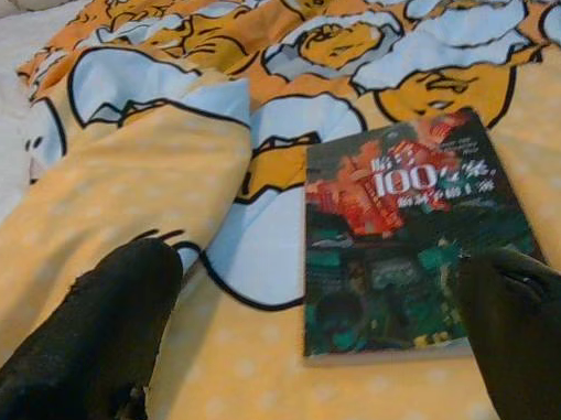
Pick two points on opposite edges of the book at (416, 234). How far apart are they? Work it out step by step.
Physical span ≈ 14.0 cm
Edges: (306, 242), (529, 227)
Span in pixels = √((529 − 306)² + (242 − 227)²) = 224 px
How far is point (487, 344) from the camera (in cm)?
8.8
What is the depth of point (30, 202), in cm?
33.3
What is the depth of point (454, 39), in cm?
48.9
